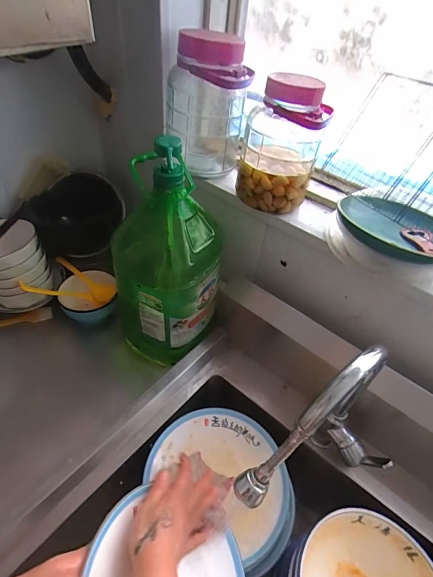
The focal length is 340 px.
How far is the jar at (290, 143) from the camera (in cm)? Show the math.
Edge pixels: (304, 74), (258, 210)
Actual span ≈ 25.7 cm
Span in the image = √((304 − 258)² + (210 − 74)²) = 144 px
Depth = focal length × actual span ÷ span in the image = 340 × 25.7 ÷ 144 = 60.7 cm
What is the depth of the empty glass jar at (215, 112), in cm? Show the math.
Edge pixels: (223, 32), (194, 176)
Actual span ≈ 29.8 cm
Span in the image = √((223 − 194)² + (176 − 32)²) = 147 px
Depth = focal length × actual span ÷ span in the image = 340 × 29.8 ÷ 147 = 68.9 cm
